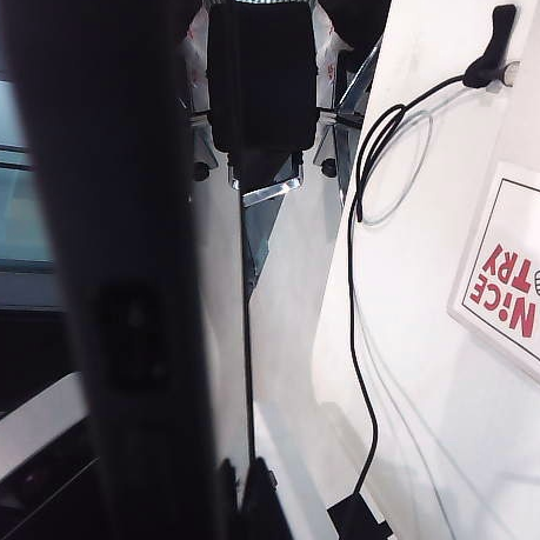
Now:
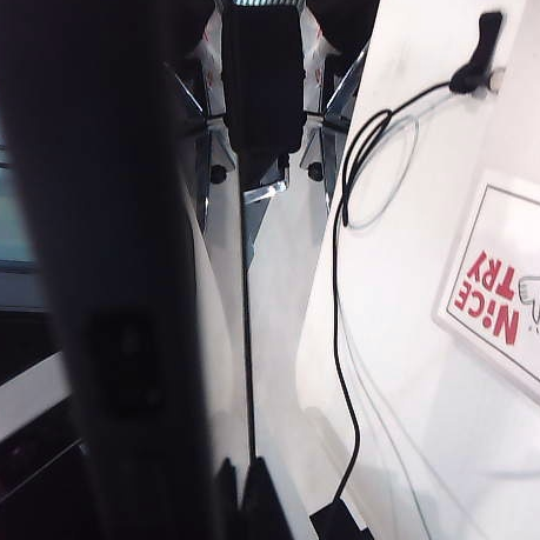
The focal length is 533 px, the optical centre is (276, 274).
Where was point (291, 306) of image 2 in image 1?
[306, 303]
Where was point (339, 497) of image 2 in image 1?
[358, 491]
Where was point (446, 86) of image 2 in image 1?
[460, 80]
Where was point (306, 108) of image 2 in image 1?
[319, 105]
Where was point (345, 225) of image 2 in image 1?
[359, 220]
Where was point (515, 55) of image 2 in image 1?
[530, 49]
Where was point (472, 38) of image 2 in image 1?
[485, 32]
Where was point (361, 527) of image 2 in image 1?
[379, 520]
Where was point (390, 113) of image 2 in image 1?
[403, 108]
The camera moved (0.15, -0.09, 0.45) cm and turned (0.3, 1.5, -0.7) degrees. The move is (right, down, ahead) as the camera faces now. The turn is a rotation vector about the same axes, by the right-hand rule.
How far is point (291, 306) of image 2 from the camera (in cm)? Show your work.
Match in image 1: (306, 303)
Lens distortion: small
Without the rotation = (306, 303) rotated by (-0.3, -1.5, 0.7) degrees = (292, 306)
Parallax in x = 292 − 291 = 1 px, too small to triangulate
Estimated depth ≈ 200.6 cm
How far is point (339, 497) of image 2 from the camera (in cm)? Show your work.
Match in image 1: (358, 491)
Lens distortion: small
Without the rotation = (358, 491) rotated by (-0.3, -1.5, 0.7) degrees = (341, 494)
Parallax in y = 494 − 497 = -3 px, too small to triangulate
Estimated depth ≈ 43.6 cm
